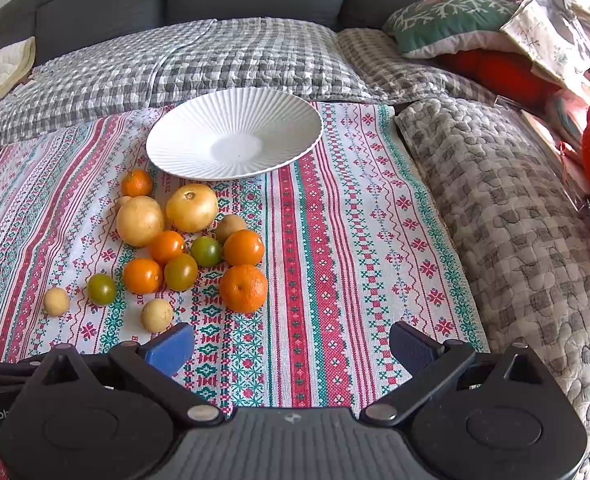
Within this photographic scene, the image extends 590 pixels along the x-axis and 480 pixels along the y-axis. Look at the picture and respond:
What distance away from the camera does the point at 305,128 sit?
0.351m

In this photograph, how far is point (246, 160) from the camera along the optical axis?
0.349m

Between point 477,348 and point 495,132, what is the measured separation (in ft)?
0.947

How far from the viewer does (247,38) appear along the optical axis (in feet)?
1.887

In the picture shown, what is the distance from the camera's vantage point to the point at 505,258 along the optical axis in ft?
0.773

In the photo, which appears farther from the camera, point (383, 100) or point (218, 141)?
point (383, 100)

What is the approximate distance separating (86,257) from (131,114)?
0.283 meters

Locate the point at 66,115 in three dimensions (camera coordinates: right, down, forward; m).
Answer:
(-0.427, -0.242, 0.411)

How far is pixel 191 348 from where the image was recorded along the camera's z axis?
11.8 centimetres

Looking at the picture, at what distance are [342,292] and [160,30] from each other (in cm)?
89.8

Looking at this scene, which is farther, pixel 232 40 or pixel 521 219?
pixel 232 40

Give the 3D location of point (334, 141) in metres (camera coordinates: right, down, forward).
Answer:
(0.052, -0.130, 0.382)

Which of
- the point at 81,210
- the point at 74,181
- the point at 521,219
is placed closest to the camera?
the point at 521,219

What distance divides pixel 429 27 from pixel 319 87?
0.262m

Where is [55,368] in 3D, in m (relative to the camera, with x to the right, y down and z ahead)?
(-0.069, 0.036, 0.060)

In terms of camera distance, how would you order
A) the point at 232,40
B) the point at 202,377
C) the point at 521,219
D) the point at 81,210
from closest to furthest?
the point at 202,377
the point at 521,219
the point at 81,210
the point at 232,40

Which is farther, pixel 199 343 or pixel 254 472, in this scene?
pixel 199 343

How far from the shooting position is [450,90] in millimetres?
424

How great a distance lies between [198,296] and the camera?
245mm

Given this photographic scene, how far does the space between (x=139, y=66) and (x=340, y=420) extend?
601mm

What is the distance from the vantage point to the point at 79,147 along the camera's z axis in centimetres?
38.0

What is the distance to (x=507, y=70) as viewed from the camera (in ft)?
1.321

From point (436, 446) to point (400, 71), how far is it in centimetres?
54.8
